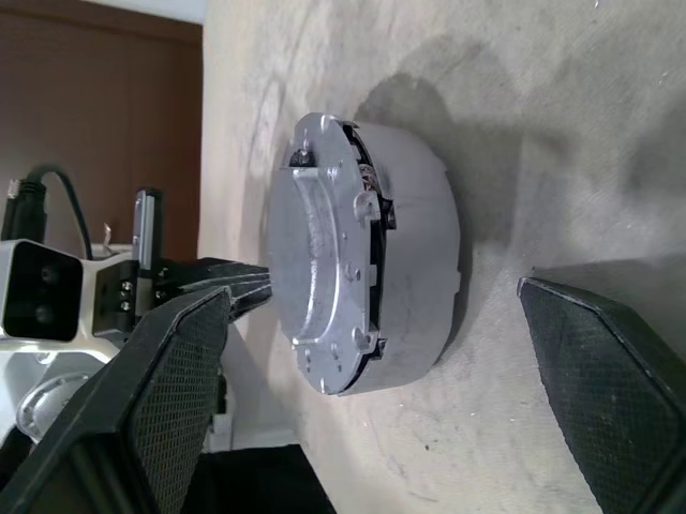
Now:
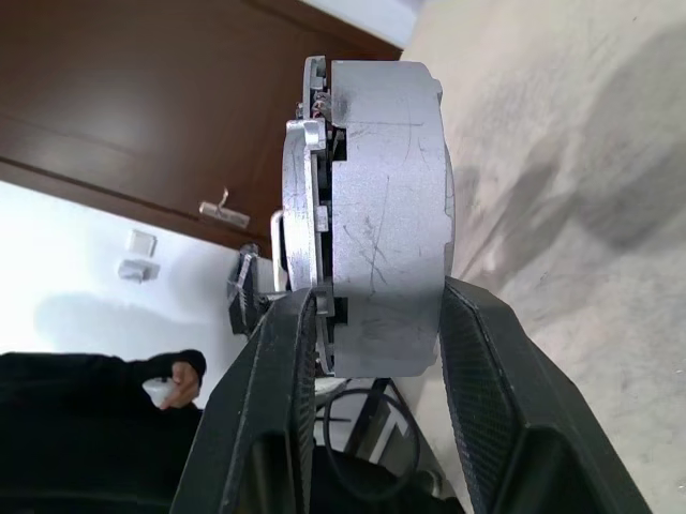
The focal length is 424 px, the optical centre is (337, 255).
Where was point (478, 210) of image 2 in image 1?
[262, 161]
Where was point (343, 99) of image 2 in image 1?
moved
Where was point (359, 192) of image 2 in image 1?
moved
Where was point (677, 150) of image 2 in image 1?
[344, 35]
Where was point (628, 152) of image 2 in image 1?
[321, 53]
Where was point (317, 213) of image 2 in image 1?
moved
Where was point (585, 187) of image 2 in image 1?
[308, 103]
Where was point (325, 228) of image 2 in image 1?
moved
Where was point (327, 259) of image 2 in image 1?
moved
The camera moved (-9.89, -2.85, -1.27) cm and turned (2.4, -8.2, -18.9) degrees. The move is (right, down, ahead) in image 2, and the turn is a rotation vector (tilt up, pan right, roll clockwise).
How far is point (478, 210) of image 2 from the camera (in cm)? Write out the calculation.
Match in image 1: (262, 161)
Lens distortion: small
With the camera's turn undone = (262, 161) rotated by (-2.4, 8.2, 18.9) degrees = (354, 171)
Parallax in x = 354 - 478 = -124 px
Pixels from centre = 354 - 337 = 17 px
Depth = (focal length * move right - pixels from centre * move ahead) / parallax = (424 * (-9.89) - 17 * (-1.27)) / (-124) = (-4193.36 - (-21.59)) / (-124) = -4171.77 / (-124) = 33.6 cm
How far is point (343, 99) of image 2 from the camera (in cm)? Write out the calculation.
Match in image 1: it moved, so can't triangulate
Estimated depth: about 10.5 cm
